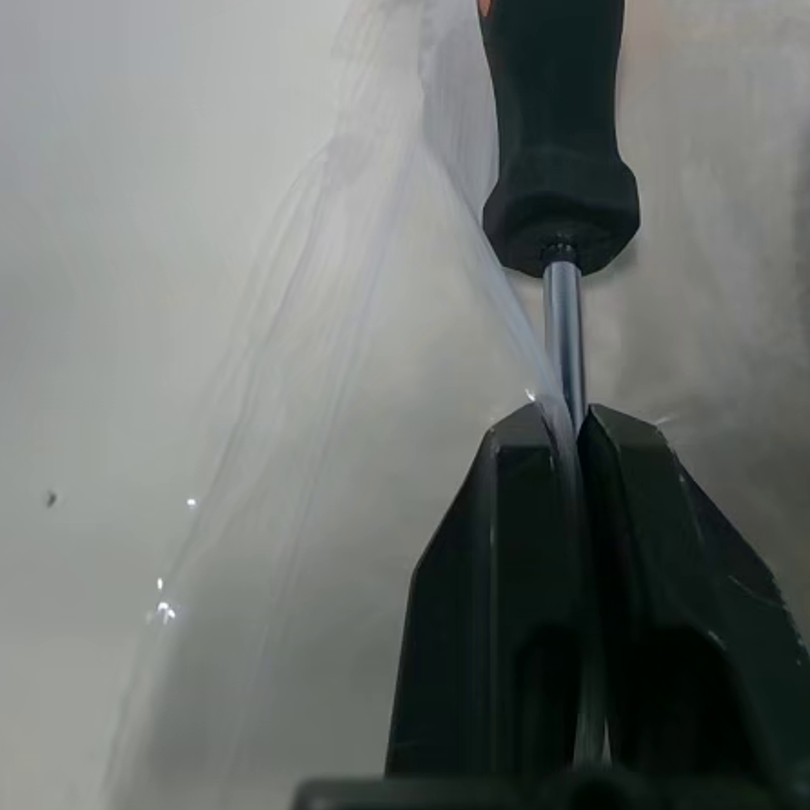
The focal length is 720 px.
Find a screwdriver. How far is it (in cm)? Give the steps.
Location: (563, 202)
Edge pixels: (490, 194), (635, 190)
Span in pixels = √((635 − 490)² + (194 − 190)²) = 145 px
True span ≈ 2.2 cm
Distance from the camera = focal length × true span ÷ span in pixels = 720 × 2.2 ÷ 145 = 10.9 cm
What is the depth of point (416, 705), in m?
0.06
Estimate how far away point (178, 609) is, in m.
0.10
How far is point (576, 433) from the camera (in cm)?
9.3
